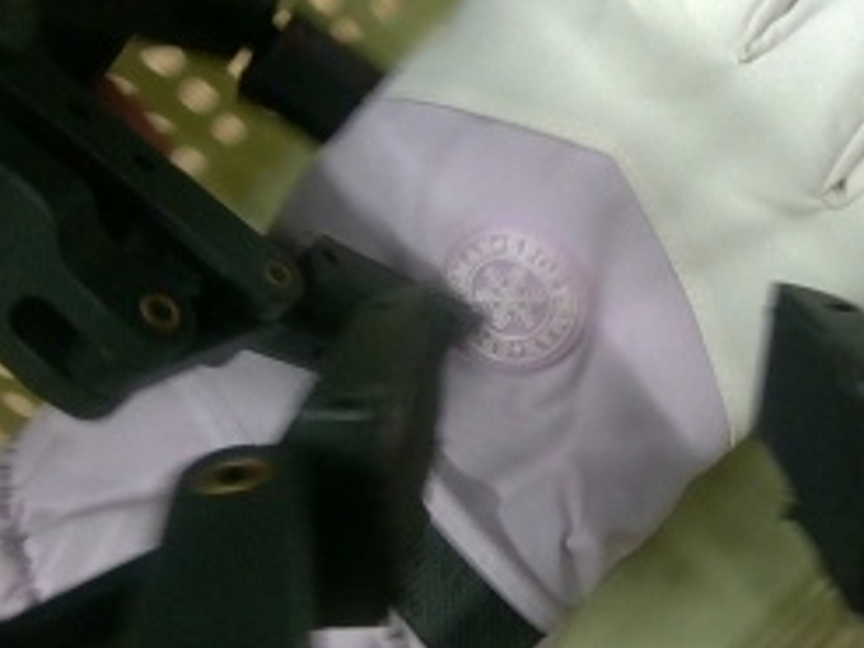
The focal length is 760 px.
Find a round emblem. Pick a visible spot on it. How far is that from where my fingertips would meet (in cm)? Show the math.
Where the fingertips would meet: at (587, 355), depth ≈ 11.2 cm
Round emblem: at (508, 274), depth ≈ 13.3 cm
Forward = object depth − fingertip depth = 13.3 − 11.2 = 2.1 cm
Right of the fingertips ≈ -1.2 cm
Down from the fingertips ≈ -1.3 cm
Total distance = √(forward² + right² + down²) = √(2.1² + (-1.2)² + (-1.3)²) = 2.7 cm
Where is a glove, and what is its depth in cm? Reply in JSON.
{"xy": [673, 131], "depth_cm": 13.2}
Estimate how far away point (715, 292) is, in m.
0.123
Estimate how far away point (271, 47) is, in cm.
16.1
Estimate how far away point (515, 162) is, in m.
0.135
